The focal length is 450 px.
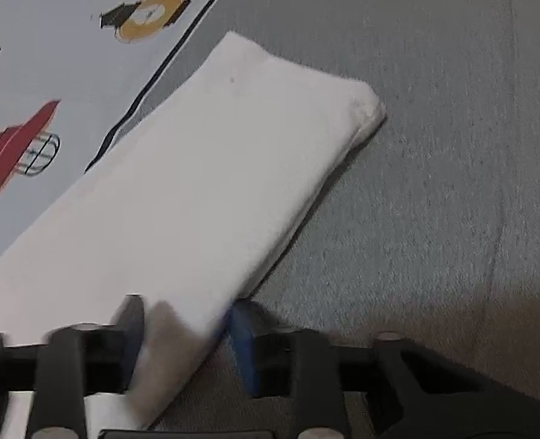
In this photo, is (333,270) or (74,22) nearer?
(333,270)

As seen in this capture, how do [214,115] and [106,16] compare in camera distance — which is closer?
[214,115]

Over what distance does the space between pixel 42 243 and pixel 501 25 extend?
0.28m

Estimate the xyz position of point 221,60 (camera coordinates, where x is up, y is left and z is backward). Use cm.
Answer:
(8.7, 2.5, -23.7)

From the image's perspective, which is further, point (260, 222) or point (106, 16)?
point (106, 16)

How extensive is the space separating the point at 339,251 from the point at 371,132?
0.06 meters

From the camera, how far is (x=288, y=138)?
0.658 feet

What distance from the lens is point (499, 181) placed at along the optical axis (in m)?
0.17

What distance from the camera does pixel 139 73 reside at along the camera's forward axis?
0.864 ft

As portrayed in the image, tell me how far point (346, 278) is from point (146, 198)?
0.323 feet

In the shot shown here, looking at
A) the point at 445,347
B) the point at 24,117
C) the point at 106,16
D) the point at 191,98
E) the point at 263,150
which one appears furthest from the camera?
the point at 106,16

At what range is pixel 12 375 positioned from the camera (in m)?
0.08

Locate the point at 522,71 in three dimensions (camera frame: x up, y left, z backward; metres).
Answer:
(0.073, -0.134, -0.200)

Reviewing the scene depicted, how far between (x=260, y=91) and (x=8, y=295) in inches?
6.40

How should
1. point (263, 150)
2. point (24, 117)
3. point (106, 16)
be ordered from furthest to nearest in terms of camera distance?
point (106, 16)
point (24, 117)
point (263, 150)

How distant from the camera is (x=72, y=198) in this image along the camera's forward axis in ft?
0.71

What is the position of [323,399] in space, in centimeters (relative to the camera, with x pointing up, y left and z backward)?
(-3.0, -1.0, -7.2)

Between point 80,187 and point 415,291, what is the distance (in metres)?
0.17

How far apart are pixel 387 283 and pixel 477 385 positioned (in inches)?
3.61

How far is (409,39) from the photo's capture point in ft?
0.75

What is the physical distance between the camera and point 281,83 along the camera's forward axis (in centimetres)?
21.7

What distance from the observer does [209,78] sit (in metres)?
0.23

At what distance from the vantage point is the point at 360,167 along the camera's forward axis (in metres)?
0.19
